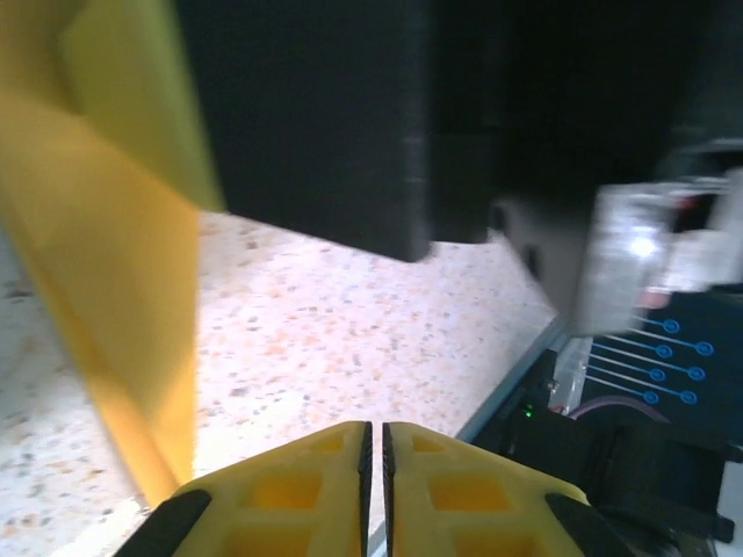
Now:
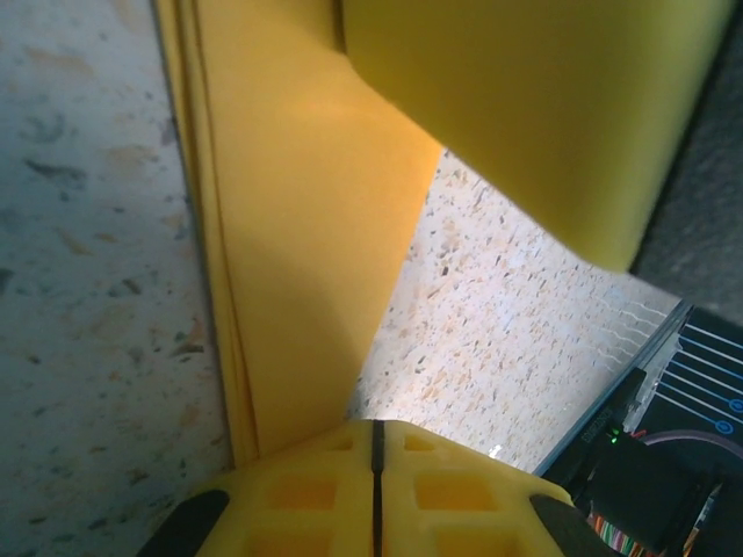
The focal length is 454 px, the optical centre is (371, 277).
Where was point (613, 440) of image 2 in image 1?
[528, 414]
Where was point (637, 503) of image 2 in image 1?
[553, 465]
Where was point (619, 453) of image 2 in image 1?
[537, 425]
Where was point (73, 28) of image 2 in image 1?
out of view
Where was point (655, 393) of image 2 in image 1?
[584, 376]
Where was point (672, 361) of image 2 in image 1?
[594, 344]
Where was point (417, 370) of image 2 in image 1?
[250, 329]
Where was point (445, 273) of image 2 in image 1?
[251, 248]
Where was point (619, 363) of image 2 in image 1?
[519, 343]
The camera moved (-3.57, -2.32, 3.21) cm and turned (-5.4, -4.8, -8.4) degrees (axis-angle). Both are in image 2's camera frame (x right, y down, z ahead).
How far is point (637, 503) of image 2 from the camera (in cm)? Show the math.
Same point in image 1: (553, 465)
Lens distortion: small
Without the rotation = (553, 465) rotated by (5.4, 4.8, 8.4) degrees = (564, 449)
Parallax in x = 564 − 637 = -73 px
Pixels from centre = 564 − 371 = 193 px
Depth = (focal length × move right − pixels from centre × move ahead) / parallax = (454 × (-3.57) − 193 × 3.21) / (-73) = (-1620.78 − 619.53) / (-73) = -2240.31 / (-73) = 30.7 cm
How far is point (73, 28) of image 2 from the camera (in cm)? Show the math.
Same point in image 1: out of view, so can't triangulate
Estimated depth ≈ 3.6 cm
